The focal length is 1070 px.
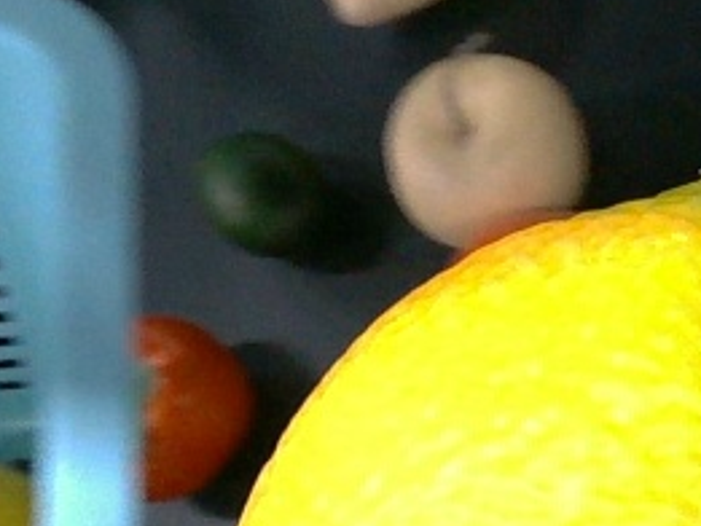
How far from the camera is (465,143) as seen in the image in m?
0.443

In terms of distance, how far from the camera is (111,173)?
24.4 cm

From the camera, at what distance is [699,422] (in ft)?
0.225

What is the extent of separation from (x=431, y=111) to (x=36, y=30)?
0.222 metres

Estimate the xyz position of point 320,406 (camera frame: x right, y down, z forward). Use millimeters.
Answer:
(-2, 11, 83)

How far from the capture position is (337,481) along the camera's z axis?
0.076 meters

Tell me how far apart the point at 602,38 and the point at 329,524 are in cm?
46.9

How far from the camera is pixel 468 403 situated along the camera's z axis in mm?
73

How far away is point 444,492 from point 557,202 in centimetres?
36.9

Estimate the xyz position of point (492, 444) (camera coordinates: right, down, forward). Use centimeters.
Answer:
(1.0, 1.2, 7.1)

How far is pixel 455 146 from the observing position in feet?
1.461

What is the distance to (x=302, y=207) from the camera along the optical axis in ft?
1.706

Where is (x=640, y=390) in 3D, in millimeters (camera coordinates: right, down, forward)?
(19, 9, 70)

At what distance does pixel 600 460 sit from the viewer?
68 mm

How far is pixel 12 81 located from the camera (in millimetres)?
269

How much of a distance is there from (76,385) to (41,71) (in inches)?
3.14
